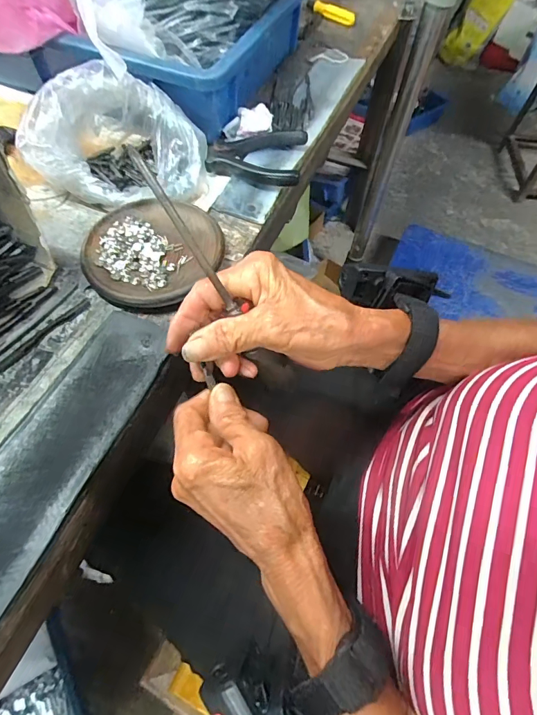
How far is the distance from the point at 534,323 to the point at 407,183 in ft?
4.274

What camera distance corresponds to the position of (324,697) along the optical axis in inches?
7.38

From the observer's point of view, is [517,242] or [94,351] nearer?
[94,351]

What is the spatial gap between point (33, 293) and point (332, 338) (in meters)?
0.237

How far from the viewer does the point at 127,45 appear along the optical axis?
14.26 inches

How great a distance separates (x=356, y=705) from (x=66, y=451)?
0.667ft

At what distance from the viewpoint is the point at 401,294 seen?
277 mm

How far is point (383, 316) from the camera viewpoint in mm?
247

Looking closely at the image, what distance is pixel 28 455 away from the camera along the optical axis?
0.242m

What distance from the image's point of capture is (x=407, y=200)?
4.477 ft

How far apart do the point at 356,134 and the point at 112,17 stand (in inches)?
48.91

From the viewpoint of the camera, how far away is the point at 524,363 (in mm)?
256

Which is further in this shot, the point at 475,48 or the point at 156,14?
the point at 475,48

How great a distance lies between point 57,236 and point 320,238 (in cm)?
101.2

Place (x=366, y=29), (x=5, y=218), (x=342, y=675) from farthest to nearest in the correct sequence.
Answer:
(x=366, y=29) > (x=5, y=218) > (x=342, y=675)

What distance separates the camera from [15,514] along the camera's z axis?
22.4 cm

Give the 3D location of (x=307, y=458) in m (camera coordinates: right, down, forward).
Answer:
(0.043, 0.113, 0.444)

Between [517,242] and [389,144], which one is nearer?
[517,242]

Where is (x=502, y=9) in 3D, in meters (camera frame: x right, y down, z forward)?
(0.981, -1.459, 1.674)

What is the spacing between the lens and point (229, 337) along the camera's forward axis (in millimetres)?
234

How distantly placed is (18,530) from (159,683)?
24.6 cm

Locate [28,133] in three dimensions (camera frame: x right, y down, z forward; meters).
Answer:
(-0.200, -0.187, 0.334)

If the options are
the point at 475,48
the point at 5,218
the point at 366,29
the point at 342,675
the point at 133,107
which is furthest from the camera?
the point at 475,48
